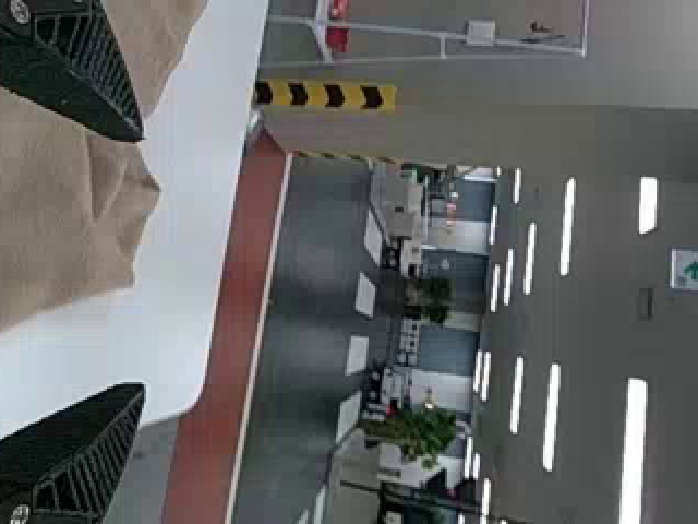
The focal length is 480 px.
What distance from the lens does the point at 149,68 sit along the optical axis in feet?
1.422

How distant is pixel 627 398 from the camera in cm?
392.6

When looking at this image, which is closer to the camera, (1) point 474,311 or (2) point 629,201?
(2) point 629,201

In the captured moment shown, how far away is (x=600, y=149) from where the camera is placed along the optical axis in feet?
8.116

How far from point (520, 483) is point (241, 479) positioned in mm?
5620

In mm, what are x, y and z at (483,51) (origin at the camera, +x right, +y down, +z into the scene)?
(628, -991, 2237)

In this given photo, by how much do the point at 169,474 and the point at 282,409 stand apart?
179.6 centimetres

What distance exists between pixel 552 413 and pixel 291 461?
11.367 feet

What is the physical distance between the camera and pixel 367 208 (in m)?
6.917

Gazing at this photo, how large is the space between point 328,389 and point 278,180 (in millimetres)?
3183

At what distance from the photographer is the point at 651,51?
82.13 inches

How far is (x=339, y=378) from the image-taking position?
20.569 feet

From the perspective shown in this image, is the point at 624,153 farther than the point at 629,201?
No

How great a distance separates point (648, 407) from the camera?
3.526 metres

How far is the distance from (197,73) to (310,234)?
12.114 ft

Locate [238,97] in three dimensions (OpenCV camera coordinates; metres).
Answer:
(-0.153, -0.229, 0.650)

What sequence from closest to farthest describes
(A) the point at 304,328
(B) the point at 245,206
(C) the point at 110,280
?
(C) the point at 110,280
(B) the point at 245,206
(A) the point at 304,328

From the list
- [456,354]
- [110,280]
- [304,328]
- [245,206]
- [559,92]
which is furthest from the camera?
[456,354]

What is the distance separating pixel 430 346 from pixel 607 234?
27.585 feet

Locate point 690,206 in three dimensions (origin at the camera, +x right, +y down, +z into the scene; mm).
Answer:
(2319, -379, 3279)

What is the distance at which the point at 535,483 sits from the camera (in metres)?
6.431

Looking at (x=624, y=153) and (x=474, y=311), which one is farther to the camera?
(x=474, y=311)

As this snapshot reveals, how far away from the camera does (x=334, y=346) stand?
5.748m
